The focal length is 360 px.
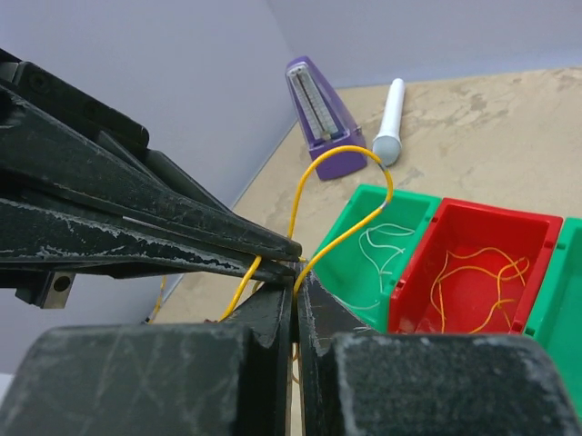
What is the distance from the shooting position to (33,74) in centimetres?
10.5

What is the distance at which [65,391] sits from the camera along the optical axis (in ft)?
0.099

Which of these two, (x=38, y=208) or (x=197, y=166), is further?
(x=197, y=166)

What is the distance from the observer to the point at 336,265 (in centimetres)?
48.0

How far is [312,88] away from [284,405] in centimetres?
56.3

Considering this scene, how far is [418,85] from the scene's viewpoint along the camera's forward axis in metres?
0.712

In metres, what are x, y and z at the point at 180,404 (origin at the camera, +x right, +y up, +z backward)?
(-0.010, -0.015, -0.029)

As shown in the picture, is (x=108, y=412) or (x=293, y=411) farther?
(x=293, y=411)

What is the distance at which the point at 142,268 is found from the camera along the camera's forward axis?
0.125 meters

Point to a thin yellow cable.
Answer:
(348, 148)

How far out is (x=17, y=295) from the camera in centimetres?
13.0

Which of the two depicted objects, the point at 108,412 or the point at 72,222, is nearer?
the point at 108,412

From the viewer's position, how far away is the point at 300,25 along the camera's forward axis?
0.822 m

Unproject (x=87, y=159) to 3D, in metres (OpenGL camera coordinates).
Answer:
(-0.049, 0.015, -0.083)

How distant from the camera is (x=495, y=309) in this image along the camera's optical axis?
0.389m

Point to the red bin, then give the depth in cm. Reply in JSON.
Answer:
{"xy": [536, 238], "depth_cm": 36.4}

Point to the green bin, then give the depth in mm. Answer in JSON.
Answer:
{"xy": [364, 202], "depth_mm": 493}

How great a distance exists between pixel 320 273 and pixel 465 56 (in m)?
0.517

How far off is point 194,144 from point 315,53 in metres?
0.379

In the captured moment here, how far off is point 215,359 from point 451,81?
2.496 ft
